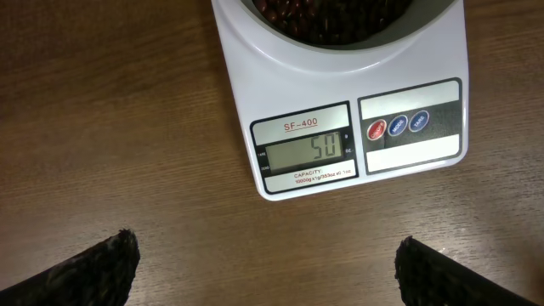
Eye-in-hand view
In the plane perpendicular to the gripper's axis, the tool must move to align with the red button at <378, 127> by 7.3 cm right and 0.6 cm up.
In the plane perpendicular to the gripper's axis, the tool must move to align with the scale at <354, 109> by 5.5 cm right and 1.8 cm up.
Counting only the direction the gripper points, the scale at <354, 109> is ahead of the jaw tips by 10.8 cm.
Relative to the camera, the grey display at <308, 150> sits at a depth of 19.3 cm.
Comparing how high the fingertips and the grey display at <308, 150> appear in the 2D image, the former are lower.
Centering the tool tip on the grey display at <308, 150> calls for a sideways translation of 2.6 cm right.
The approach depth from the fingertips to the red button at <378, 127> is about 10.7 cm.
